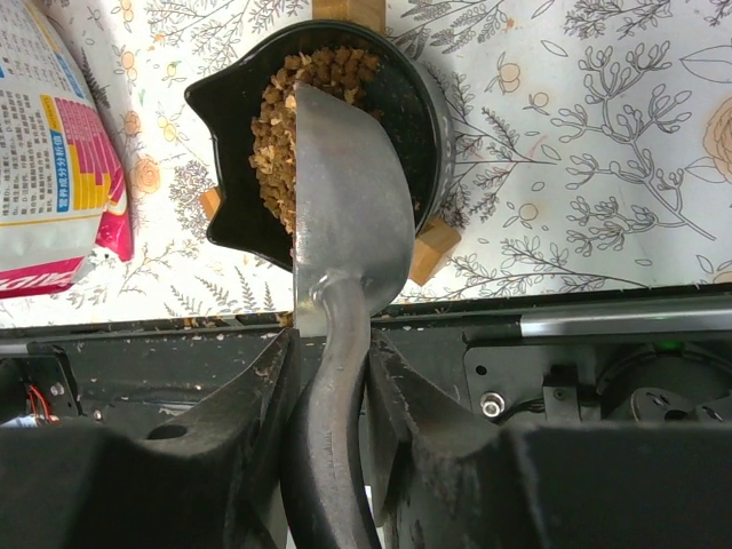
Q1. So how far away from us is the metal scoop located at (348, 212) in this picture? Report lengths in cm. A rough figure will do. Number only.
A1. 15

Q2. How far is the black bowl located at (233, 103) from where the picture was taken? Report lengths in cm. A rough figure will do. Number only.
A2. 26

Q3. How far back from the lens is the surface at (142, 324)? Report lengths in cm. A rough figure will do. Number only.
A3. 42

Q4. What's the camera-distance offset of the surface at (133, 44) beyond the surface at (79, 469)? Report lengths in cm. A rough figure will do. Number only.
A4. 31

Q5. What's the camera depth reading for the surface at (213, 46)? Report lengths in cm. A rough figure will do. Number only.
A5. 31

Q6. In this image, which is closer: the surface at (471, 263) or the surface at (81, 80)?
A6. surface at (471, 263)

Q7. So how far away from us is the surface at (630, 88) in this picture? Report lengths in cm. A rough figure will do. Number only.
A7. 23

